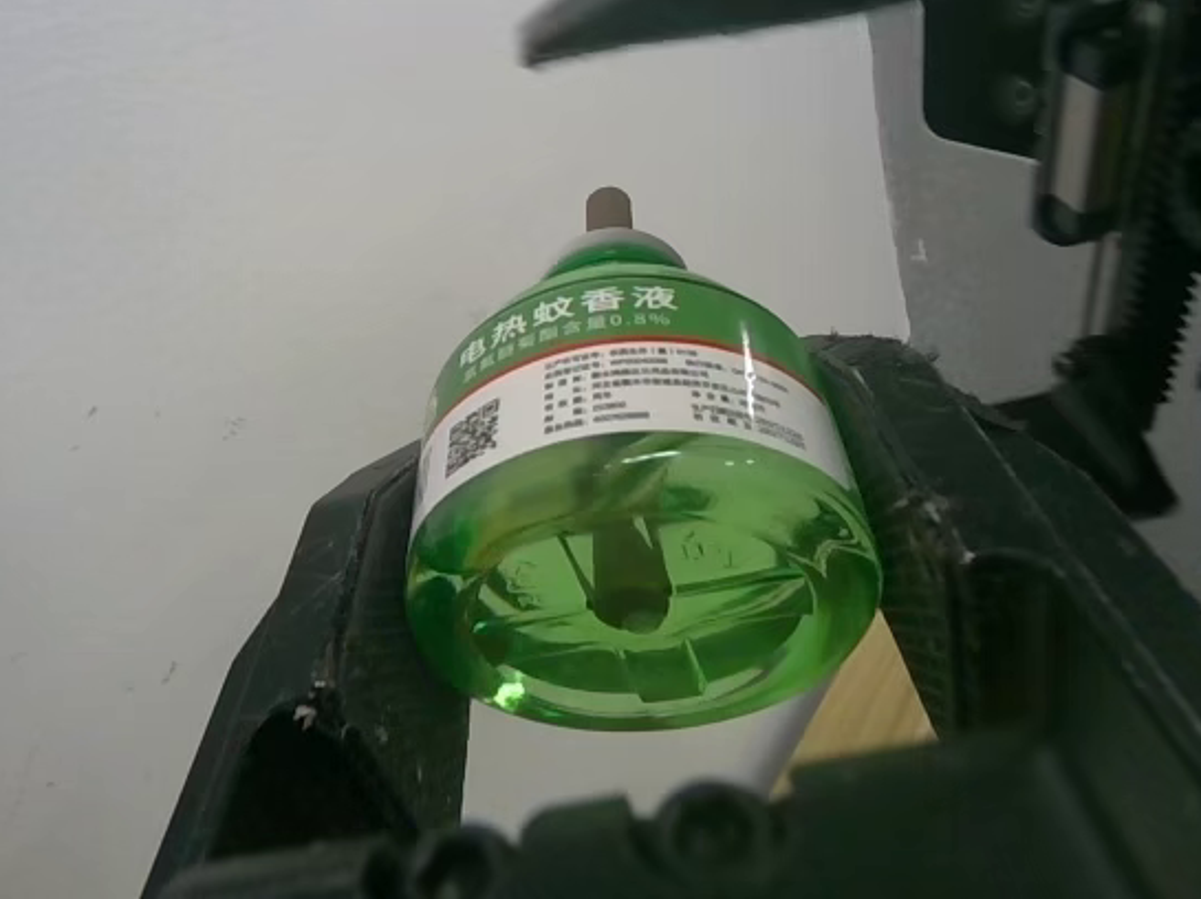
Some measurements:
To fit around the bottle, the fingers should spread 1.9 in.
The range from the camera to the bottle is 2.9 in.
